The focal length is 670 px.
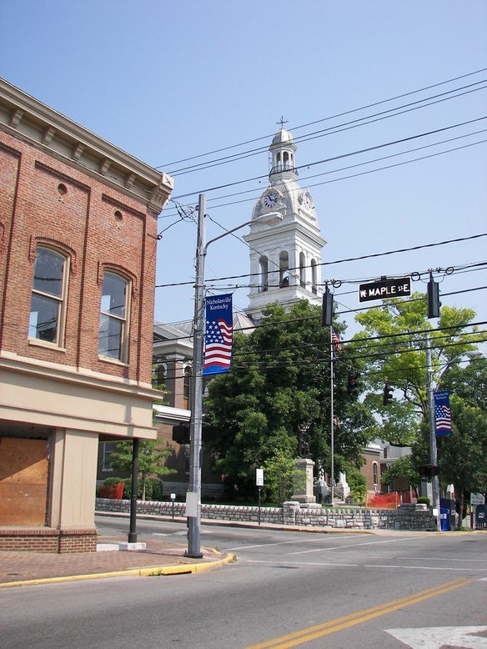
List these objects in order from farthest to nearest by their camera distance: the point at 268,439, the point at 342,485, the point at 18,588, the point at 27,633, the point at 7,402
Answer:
1. the point at 342,485
2. the point at 268,439
3. the point at 7,402
4. the point at 18,588
5. the point at 27,633

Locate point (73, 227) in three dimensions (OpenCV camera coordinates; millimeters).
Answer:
(-4422, -2531, 17391)

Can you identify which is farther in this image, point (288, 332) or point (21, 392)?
point (288, 332)

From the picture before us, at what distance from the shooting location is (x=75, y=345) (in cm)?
1695

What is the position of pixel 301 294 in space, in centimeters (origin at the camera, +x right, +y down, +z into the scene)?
(629, -321, 7244)

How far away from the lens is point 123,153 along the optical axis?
18641mm

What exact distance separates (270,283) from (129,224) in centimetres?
5159

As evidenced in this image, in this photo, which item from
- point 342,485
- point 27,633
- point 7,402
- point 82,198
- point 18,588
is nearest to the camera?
point 27,633

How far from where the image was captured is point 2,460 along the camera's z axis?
15.7 meters

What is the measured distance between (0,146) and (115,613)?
11456 millimetres

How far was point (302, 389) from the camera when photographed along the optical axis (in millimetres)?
45344

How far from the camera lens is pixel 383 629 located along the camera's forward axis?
25.8 ft

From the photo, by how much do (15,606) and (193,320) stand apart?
9861mm

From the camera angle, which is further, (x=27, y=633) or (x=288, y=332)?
(x=288, y=332)

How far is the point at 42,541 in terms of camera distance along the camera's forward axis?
1552 centimetres

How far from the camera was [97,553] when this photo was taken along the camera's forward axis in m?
16.4

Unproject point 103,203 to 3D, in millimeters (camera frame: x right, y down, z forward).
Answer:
(-3865, -3334, 18469)

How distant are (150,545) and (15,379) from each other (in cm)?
725

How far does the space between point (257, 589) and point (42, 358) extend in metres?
7.82

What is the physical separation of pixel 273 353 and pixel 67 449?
28203mm

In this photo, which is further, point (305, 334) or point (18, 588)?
point (305, 334)

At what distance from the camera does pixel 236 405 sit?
142 feet

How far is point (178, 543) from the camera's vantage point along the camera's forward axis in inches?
820
